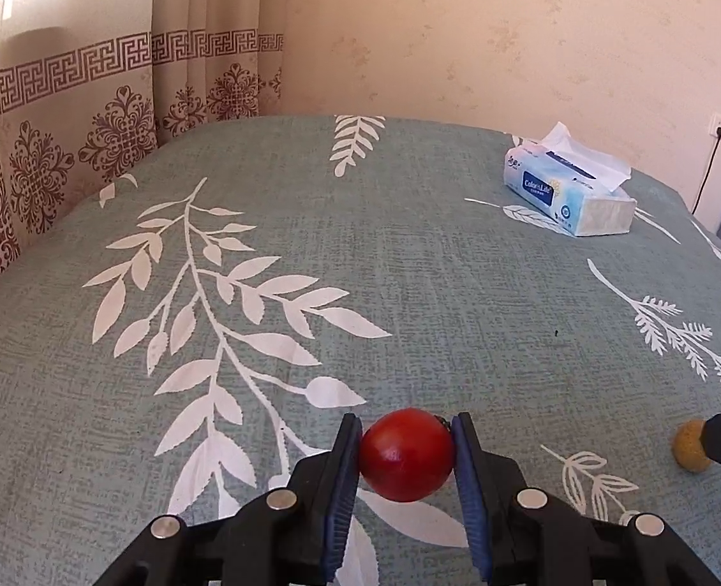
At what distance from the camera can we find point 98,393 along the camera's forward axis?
169 millimetres

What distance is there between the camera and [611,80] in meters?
0.91

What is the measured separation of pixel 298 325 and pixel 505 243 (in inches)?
7.06

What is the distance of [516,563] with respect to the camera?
56mm

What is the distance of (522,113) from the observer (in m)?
1.02

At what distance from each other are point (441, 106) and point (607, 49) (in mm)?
574

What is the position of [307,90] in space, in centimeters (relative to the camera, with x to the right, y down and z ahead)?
(-16.7, -59.0, 103.2)

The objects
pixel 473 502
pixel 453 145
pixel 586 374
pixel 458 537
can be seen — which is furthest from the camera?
pixel 453 145

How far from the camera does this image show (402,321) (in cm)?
22.7

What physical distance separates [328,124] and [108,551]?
1.642 ft

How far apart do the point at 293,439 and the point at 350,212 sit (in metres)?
0.21

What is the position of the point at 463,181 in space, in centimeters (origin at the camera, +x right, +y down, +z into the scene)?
(10.8, -12.2, 40.2)

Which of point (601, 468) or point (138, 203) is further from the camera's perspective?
point (138, 203)

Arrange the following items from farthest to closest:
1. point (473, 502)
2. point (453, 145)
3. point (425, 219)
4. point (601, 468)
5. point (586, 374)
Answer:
1. point (453, 145)
2. point (425, 219)
3. point (586, 374)
4. point (601, 468)
5. point (473, 502)

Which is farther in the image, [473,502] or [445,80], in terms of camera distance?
[445,80]

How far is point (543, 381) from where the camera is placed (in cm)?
19.3

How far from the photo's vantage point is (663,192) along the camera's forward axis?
45.4cm

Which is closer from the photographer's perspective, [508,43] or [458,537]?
[458,537]

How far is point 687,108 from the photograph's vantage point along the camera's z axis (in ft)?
2.92

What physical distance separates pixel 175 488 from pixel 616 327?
0.916 feet

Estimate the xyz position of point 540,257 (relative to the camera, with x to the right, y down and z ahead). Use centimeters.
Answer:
(14.2, -3.0, 28.8)

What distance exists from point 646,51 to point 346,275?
1306mm

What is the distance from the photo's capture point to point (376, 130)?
18.65 inches
